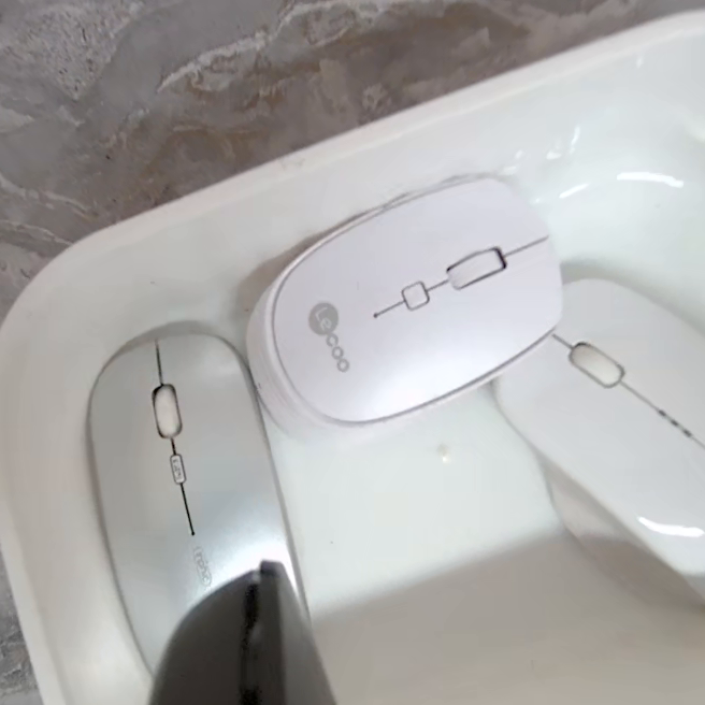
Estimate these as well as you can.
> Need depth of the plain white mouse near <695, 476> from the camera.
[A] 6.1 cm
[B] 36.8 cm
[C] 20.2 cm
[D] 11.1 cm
[C]
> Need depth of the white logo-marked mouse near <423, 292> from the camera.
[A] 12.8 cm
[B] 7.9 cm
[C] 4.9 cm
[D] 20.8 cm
[D]
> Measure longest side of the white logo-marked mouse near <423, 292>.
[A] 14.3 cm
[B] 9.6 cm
[B]
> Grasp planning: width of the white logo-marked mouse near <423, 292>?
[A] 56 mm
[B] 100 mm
[A]
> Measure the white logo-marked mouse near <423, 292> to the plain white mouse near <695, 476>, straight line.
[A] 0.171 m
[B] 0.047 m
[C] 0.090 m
[C]
